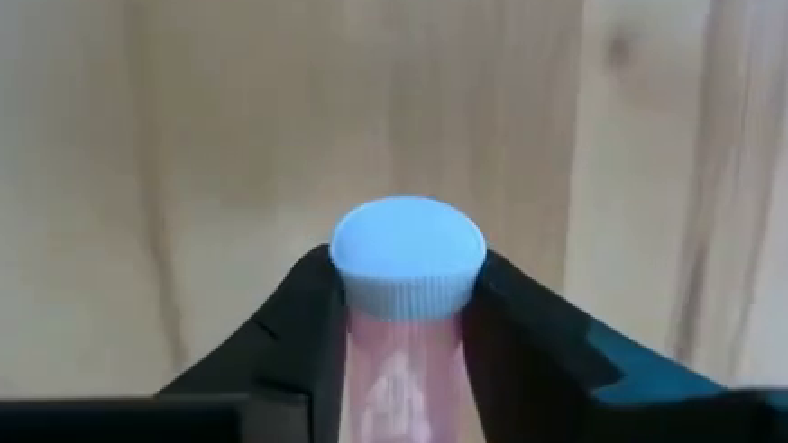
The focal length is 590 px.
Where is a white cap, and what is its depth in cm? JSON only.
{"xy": [410, 247], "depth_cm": 9.6}
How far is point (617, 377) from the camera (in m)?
0.062
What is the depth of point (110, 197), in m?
0.121
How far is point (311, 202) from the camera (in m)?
0.129
